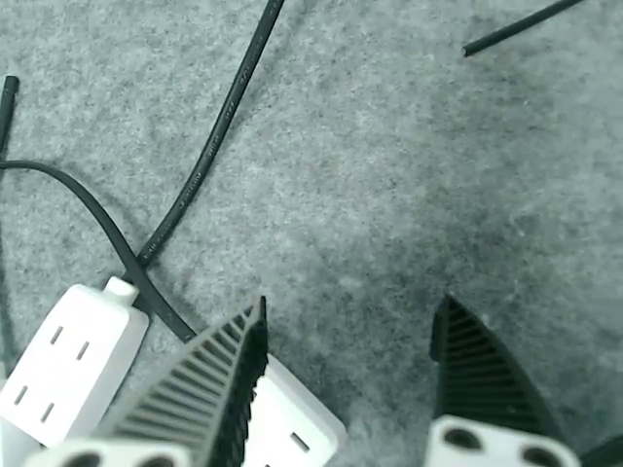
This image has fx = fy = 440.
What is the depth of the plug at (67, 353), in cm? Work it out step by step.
Actual size ≈ 3.4 cm
Opposite edges: (35, 334), (119, 384)
Size in the image = √((119 - 35)² + (384 - 334)²) = 98 px
Distance from the camera = focal length · actual size / size in the image = 440 · 3.4 / 98 = 15.3 cm
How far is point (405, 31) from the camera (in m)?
0.17
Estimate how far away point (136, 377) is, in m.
0.16
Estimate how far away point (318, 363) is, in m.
0.15
